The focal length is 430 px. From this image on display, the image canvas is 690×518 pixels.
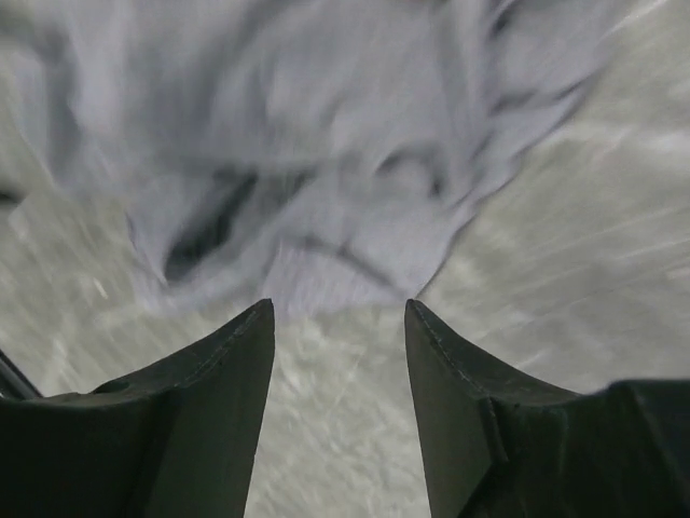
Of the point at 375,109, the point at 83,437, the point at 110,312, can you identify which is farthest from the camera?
the point at 110,312

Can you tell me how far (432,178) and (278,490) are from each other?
26.3 centimetres

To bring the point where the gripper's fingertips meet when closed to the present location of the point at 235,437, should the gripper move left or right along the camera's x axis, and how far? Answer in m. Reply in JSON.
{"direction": "left", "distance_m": 0.024}

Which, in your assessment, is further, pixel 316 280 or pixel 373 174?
pixel 316 280

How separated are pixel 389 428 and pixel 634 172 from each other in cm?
21.3

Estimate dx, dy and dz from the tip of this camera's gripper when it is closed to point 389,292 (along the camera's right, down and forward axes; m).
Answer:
(0.028, 0.004, 0.115)

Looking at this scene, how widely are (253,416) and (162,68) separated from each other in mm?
244

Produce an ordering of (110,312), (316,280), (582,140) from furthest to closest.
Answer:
(110,312)
(316,280)
(582,140)

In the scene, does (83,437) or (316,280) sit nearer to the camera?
(83,437)

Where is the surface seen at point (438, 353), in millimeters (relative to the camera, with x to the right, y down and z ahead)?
(19, 22, 95)

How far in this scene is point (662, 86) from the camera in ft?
0.67

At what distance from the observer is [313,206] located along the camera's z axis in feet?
0.87

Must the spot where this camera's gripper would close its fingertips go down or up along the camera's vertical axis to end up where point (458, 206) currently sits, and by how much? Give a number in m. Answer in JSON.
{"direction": "up", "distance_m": 0.047}

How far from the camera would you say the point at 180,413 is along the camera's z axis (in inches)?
2.85

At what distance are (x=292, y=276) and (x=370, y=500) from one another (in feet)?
0.57

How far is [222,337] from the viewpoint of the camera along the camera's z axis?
0.11m

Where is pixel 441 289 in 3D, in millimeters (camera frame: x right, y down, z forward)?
(53, 20, 256)

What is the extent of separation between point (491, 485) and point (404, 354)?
0.689 feet

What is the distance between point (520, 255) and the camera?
9.45 inches

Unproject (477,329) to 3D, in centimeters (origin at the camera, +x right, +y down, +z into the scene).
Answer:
(7.5, 4.4, 25.6)

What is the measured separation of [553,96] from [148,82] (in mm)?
248

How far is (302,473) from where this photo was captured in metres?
0.32

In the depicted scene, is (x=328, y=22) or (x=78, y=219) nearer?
(x=328, y=22)

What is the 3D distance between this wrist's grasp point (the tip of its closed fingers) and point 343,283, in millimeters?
122

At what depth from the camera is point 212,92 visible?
0.873 feet

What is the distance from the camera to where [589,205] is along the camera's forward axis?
0.737 ft

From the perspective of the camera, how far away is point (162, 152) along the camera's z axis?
0.938 ft
